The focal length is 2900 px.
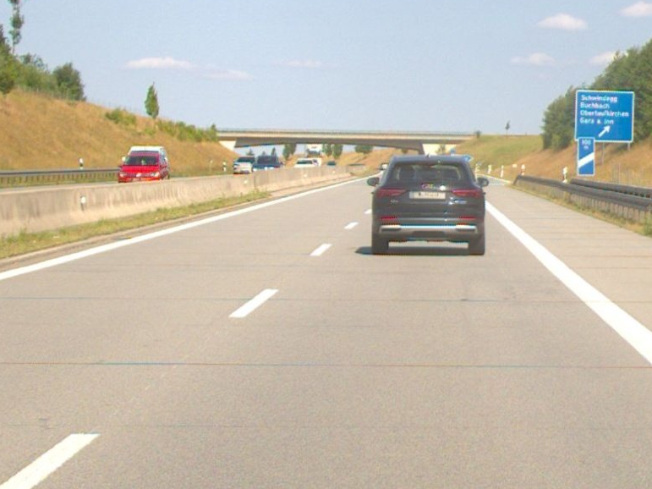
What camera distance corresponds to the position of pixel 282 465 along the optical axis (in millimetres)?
14380

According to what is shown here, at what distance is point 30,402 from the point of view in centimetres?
1800

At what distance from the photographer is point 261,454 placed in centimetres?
1490

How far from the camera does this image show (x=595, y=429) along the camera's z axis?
16.3 meters

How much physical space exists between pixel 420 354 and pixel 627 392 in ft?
11.4

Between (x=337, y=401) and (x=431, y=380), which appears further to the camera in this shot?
(x=431, y=380)

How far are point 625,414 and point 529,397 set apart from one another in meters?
1.15

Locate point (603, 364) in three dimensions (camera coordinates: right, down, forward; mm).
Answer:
(2053, 880, 21397)

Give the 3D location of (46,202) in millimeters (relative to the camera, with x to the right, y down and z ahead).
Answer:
(-4939, -737, 51727)

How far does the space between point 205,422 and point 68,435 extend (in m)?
1.04

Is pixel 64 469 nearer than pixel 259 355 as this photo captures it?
Yes

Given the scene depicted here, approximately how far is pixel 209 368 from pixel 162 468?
269 inches

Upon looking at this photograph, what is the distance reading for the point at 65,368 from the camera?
67.8 ft

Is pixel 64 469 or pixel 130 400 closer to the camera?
pixel 64 469

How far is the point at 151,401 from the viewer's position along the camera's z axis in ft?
59.6

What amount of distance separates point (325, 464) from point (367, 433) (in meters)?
1.70

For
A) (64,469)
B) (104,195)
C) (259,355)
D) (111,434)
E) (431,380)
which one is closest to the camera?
(64,469)

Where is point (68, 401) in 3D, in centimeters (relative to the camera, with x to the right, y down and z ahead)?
(-160, 97, 1815)

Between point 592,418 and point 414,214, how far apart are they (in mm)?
26625

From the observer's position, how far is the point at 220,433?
16110mm

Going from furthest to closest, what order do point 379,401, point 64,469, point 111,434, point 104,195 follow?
point 104,195
point 379,401
point 111,434
point 64,469

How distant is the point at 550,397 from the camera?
18.4 m

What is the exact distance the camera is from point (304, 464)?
1438 cm
